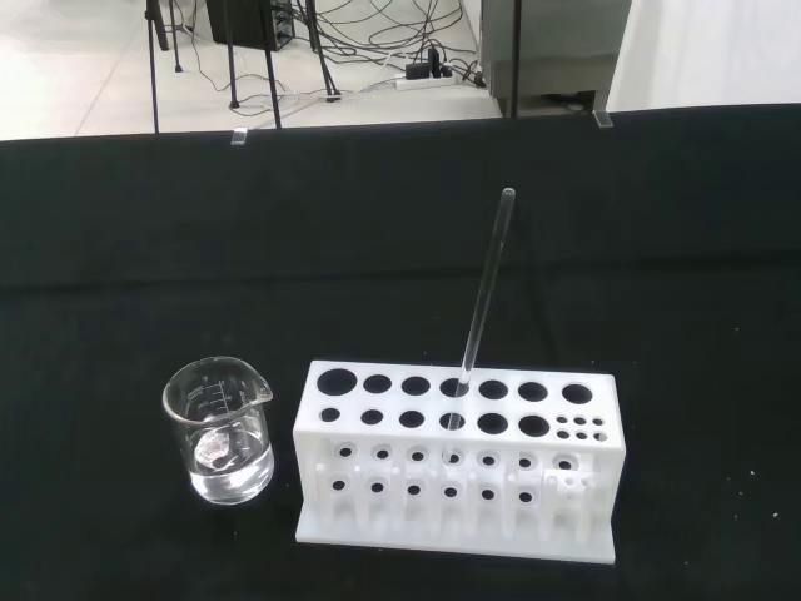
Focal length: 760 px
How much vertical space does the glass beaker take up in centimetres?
10.1 cm
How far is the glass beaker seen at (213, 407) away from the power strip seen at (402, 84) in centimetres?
251.8 cm
